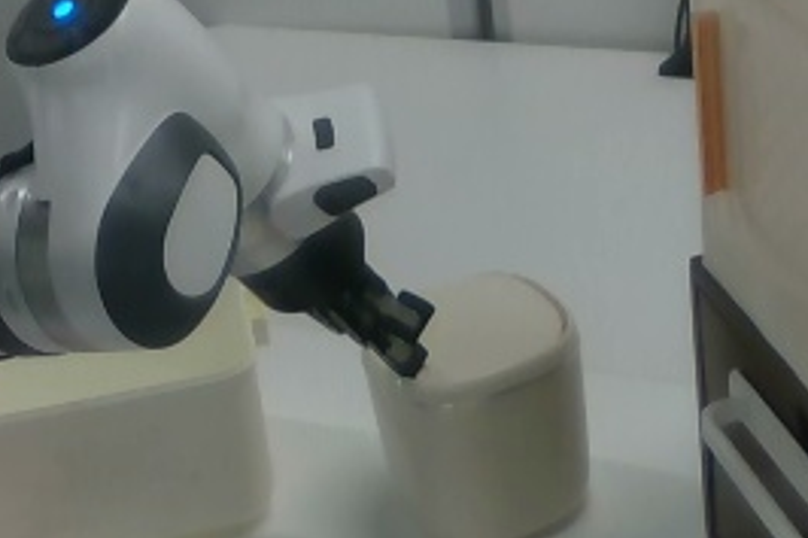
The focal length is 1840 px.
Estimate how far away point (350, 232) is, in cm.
102.1
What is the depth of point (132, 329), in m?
0.864
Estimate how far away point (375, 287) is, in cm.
104.5
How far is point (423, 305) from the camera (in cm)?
104.6
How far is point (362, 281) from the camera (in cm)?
103.5
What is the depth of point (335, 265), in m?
1.015
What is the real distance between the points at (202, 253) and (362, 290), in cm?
17.6
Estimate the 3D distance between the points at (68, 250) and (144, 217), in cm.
3.8
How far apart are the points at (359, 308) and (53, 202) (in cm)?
23.4
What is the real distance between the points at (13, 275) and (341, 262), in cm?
21.1
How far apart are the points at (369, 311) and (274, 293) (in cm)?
5.8
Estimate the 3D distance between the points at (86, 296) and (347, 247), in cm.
20.6
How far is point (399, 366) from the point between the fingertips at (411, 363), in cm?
2.1
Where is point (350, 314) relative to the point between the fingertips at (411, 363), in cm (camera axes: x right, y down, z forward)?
-3.4, -2.4, -8.7
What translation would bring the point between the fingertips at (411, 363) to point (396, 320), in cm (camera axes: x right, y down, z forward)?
-0.8, -2.0, -10.0
